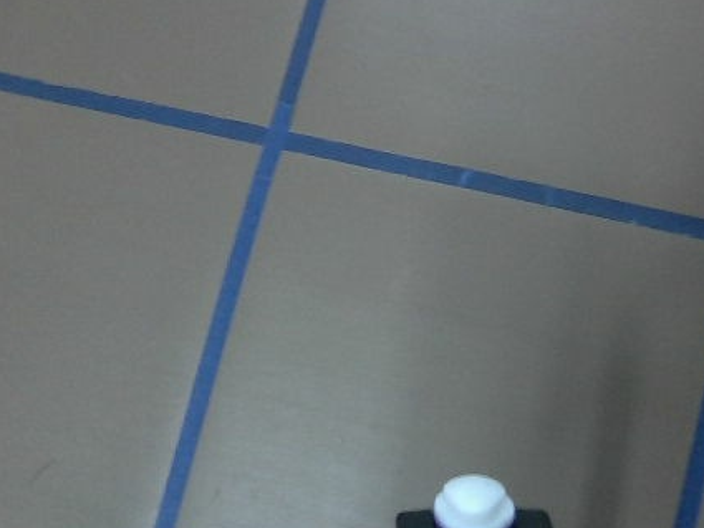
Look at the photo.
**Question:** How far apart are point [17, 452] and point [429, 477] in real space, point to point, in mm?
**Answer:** 210 millimetres

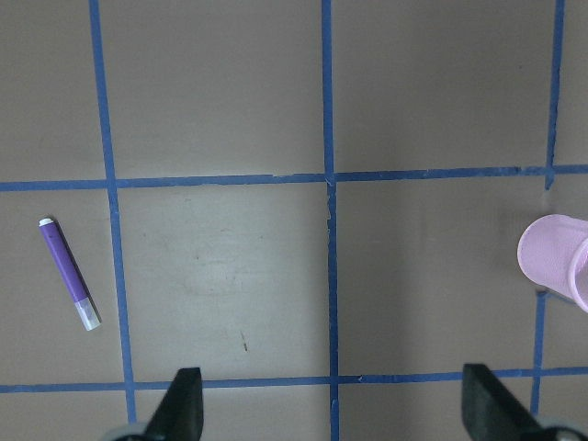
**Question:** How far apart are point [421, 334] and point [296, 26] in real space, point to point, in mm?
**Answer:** 370 millimetres

